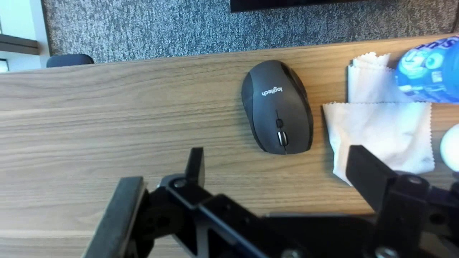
What's the physical length of the dark Logitech mouse, in cm? Return JSON.
=> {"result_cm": 10.1}
Work out how far the dark Logitech mouse is from the camera's viewpoint. In cm, please. Return JSON.
=> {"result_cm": 25.9}
How long would a straight line from the dark Logitech mouse at (274, 97) to the napkin at (384, 126) be, in cm? Return JSON.
=> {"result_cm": 12.4}
